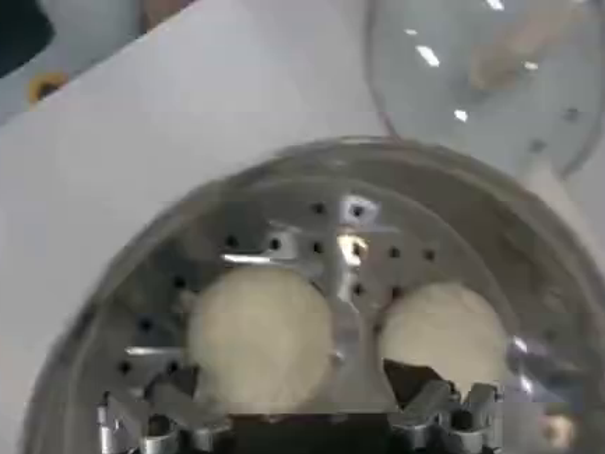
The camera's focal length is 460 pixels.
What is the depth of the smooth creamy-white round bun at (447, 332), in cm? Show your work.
Real size ≈ 6.6 cm
Opposite edges: (390, 307), (505, 358)
Size in the image = √((505 − 390)² + (358 − 307)²) = 126 px
Distance from the camera = focal length × real size / size in the image = 460 × 6.6 / 126 = 24.1 cm
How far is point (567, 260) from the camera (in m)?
0.224
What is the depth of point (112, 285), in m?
0.169
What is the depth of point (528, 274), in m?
0.256
